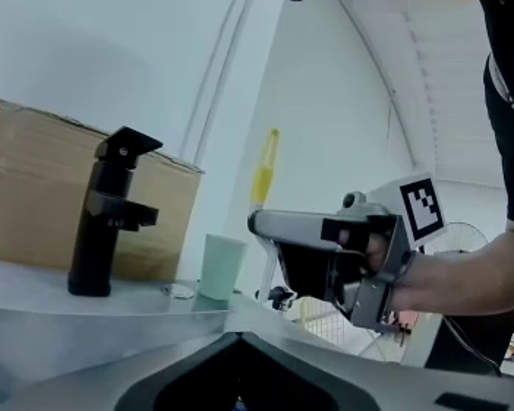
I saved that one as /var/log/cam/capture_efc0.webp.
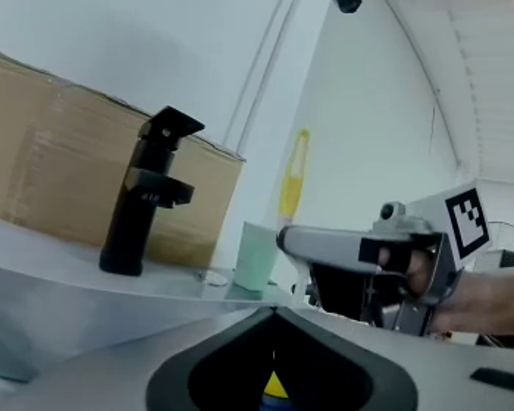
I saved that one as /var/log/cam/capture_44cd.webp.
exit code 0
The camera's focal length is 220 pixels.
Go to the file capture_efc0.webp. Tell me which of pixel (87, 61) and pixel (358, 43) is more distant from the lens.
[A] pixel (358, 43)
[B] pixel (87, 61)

[A] pixel (358, 43)

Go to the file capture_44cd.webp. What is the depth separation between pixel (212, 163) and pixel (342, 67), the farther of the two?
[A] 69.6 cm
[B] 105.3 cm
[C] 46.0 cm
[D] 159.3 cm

[C] 46.0 cm

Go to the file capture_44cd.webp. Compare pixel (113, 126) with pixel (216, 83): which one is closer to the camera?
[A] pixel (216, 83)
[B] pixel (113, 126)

[B] pixel (113, 126)

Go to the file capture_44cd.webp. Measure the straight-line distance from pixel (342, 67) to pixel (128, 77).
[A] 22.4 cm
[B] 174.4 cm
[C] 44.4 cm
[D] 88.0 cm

[D] 88.0 cm

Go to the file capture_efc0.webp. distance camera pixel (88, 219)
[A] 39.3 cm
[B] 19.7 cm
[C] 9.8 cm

[B] 19.7 cm

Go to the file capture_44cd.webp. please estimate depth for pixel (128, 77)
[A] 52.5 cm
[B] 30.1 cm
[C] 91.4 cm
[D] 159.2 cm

[B] 30.1 cm

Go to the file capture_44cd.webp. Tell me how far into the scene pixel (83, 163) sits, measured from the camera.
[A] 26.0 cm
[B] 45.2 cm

[A] 26.0 cm

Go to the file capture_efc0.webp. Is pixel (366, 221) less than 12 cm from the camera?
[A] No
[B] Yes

[A] No

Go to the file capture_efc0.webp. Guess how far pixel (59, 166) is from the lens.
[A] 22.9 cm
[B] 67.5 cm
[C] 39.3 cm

[A] 22.9 cm

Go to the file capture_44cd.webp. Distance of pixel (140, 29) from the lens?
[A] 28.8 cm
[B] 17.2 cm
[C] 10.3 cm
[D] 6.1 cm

[A] 28.8 cm

